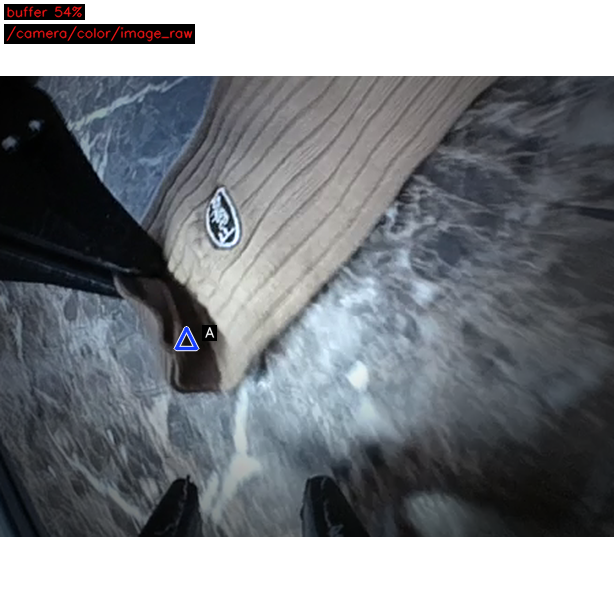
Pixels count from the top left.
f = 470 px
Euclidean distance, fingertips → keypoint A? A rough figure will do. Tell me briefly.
Keypoint A lies roughly 5 cm from the fingertips.
